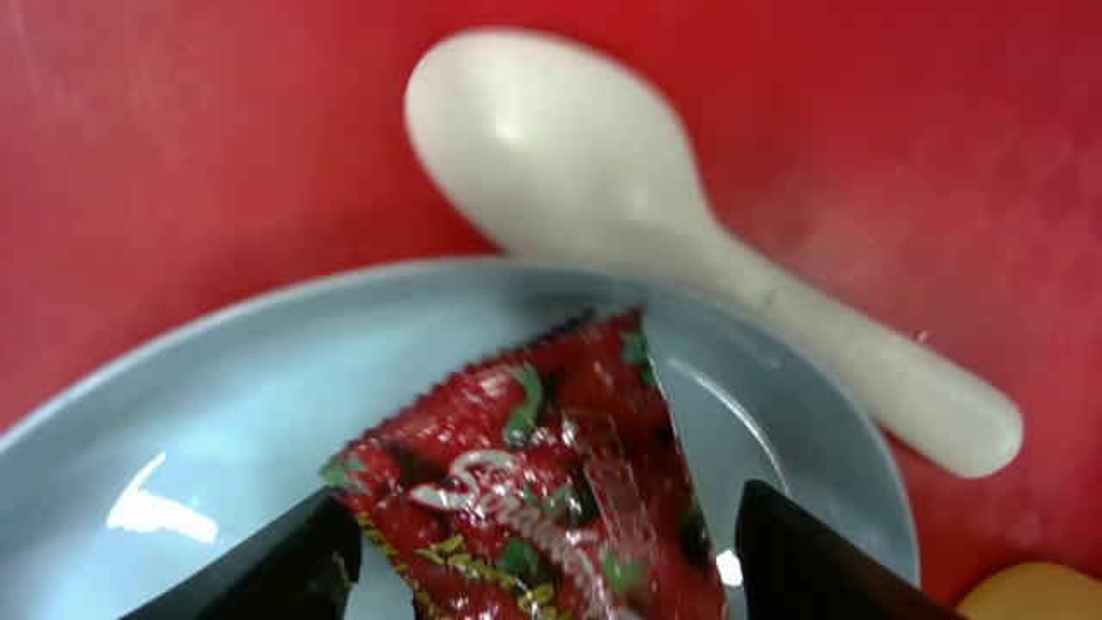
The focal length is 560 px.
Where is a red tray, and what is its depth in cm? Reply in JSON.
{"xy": [212, 179], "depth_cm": 8.3}
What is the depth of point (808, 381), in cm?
10.6
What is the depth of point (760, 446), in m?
0.12
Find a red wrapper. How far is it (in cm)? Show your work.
Pixel: (513, 489)
Endpoints: (382, 550), (682, 459)
Size in pixels = √((682 − 382)² + (550 − 459)²) = 313 px
Actual size ≈ 5.1 cm
Distance from the camera = focal length × actual size ÷ size in pixels = 560 × 5.1 ÷ 313 = 9.1 cm
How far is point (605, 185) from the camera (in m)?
0.09
